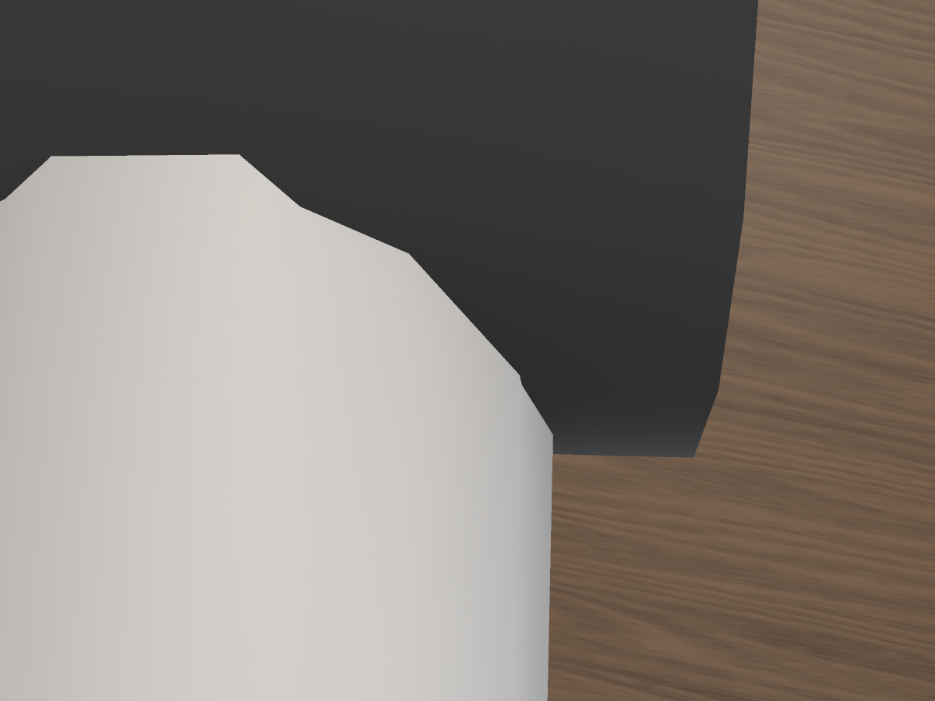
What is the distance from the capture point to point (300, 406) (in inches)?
7.85

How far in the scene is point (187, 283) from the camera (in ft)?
0.654

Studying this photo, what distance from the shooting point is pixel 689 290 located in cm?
21.1

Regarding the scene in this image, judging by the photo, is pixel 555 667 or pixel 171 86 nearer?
pixel 171 86

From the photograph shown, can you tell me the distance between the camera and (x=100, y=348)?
0.198m

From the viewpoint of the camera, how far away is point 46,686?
19.0 centimetres

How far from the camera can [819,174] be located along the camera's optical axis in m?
1.378

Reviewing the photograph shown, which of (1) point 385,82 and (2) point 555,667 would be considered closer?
(1) point 385,82

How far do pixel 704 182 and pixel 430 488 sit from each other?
0.041 meters

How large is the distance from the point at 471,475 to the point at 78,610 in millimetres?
43

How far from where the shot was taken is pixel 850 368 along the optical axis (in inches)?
53.52

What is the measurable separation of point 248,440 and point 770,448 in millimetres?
1177

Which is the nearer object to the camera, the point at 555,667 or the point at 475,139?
the point at 475,139

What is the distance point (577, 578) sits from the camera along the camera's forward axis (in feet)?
4.393

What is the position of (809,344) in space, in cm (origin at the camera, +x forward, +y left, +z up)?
(136.2, -22.6, 0.4)

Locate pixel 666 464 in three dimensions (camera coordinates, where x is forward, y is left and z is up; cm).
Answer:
(135.0, -13.1, -7.5)

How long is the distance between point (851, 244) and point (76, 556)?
121.8 centimetres

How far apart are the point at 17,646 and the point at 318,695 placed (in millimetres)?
28

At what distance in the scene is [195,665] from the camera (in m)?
0.190

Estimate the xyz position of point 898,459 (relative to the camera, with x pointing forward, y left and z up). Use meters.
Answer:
(1.351, -0.284, -0.072)

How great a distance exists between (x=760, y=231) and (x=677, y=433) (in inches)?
45.43
